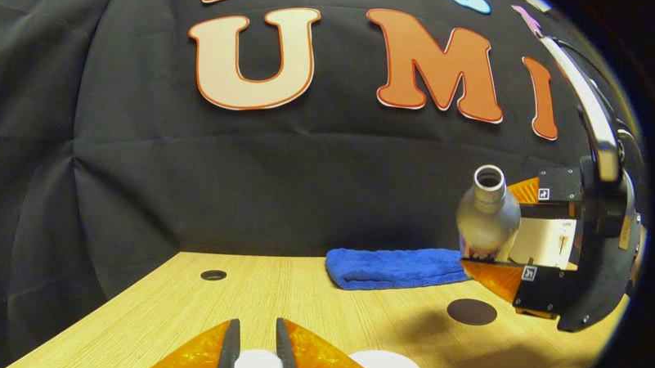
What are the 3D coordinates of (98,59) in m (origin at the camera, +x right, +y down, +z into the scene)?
(-0.574, -0.438, 0.438)

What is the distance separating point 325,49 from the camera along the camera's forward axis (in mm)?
559

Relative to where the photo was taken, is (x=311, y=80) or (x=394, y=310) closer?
(x=394, y=310)

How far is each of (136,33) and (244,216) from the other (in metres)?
0.681

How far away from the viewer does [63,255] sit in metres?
0.364

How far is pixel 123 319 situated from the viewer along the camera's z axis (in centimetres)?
25.2

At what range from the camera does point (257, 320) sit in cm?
34.0

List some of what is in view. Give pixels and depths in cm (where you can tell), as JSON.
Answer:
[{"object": "bottle", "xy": [487, 210]}, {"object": "wooden table", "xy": [301, 298], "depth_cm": 43.3}, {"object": "open white teacup", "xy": [388, 365]}, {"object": "dark round coaster", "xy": [472, 311]}, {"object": "folded blue towel", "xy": [392, 268], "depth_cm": 53.4}]

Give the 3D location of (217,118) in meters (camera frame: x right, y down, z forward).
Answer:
(-0.247, -0.182, 0.563)

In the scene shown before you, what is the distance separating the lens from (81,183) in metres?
0.453

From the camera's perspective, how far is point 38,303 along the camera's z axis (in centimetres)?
23.6

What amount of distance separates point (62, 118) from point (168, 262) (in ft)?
1.729

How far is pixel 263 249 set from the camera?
0.649 metres

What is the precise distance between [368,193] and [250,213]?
29.7 centimetres

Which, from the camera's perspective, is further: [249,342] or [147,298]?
[147,298]

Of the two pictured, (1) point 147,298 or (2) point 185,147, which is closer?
(1) point 147,298

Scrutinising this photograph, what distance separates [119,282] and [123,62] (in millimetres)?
729

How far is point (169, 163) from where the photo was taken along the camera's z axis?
55.8cm
